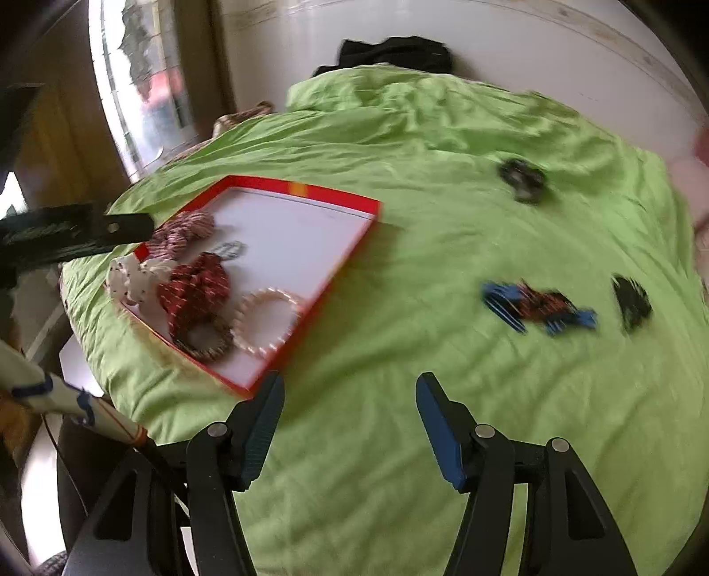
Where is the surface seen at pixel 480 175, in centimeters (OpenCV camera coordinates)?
(23.7, -23.9, 41.6)

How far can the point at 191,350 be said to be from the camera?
20.3 centimetres

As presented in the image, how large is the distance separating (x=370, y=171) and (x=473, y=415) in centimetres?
39.9

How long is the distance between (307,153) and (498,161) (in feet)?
1.247

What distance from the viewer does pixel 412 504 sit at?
0.465 feet

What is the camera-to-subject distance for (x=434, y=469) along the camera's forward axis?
0.509 feet

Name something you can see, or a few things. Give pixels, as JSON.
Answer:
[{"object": "pearl bracelet", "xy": [266, 321]}, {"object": "small black clip", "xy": [632, 304]}, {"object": "brown band", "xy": [204, 341]}, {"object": "black garment", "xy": [395, 51]}]

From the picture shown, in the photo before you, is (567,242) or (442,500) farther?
(567,242)

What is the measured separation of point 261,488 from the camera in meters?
0.152

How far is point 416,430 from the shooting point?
17.5 cm

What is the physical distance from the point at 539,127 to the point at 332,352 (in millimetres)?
586

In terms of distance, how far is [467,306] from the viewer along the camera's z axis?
0.249 meters

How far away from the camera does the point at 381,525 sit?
0.134m

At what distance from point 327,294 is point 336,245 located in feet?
0.259

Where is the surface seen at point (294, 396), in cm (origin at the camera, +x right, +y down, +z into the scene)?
(-4.1, 6.7, 19.1)

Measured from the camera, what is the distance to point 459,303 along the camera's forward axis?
251 millimetres

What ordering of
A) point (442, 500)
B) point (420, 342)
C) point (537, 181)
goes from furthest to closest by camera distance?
point (537, 181) > point (420, 342) > point (442, 500)

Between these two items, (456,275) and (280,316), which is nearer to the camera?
(280,316)
